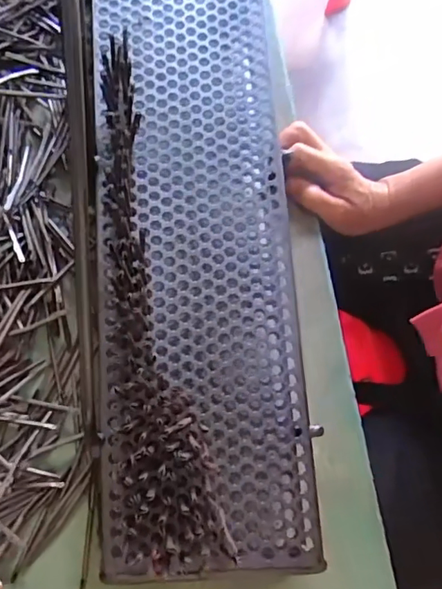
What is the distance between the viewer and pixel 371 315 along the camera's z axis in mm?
584

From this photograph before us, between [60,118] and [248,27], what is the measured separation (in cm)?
17.5

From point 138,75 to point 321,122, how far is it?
99.4cm

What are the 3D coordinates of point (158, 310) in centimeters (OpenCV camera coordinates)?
(-4.6, 1.2, 36.2)

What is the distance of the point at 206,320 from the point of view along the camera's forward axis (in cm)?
36.4

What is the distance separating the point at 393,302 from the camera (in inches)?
21.76

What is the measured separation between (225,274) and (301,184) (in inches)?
5.95

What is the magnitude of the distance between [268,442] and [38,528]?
0.19 metres

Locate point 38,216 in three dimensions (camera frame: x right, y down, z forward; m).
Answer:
(-0.155, -0.065, 0.422)

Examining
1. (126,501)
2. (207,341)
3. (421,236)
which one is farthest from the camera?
(421,236)

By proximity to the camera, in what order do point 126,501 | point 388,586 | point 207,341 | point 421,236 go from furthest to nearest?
point 421,236 → point 388,586 → point 207,341 → point 126,501

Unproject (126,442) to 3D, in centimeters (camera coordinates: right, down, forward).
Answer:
(-6.4, 10.0, 33.3)

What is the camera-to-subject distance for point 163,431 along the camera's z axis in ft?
1.11

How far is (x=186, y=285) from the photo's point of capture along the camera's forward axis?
0.37 m

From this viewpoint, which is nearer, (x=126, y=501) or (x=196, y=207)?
(x=126, y=501)

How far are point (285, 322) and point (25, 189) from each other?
0.24 meters

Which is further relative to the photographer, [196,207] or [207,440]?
[196,207]

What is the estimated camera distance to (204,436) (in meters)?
0.34

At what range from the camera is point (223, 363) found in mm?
357

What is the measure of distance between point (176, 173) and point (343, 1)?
1241mm

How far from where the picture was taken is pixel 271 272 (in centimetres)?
38.2

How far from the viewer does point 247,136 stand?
1.353 ft
